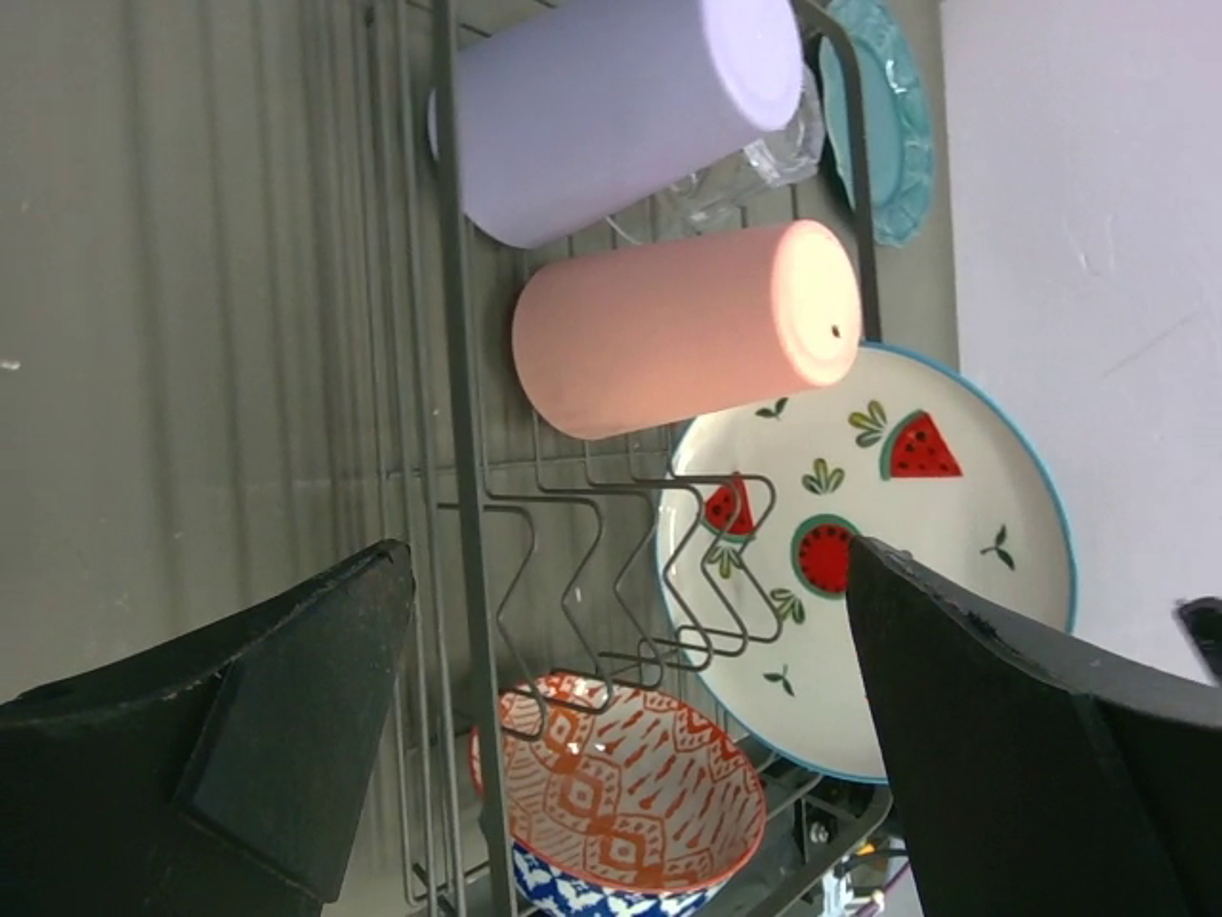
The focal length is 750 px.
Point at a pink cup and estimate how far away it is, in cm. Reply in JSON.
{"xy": [646, 335], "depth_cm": 28.4}
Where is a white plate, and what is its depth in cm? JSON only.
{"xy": [898, 453], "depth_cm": 33.7}
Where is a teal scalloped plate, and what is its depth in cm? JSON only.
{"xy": [898, 106], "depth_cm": 66.5}
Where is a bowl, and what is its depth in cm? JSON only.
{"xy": [634, 803], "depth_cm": 32.9}
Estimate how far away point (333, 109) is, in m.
0.30
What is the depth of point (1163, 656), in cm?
69.3
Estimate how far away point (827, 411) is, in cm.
35.8
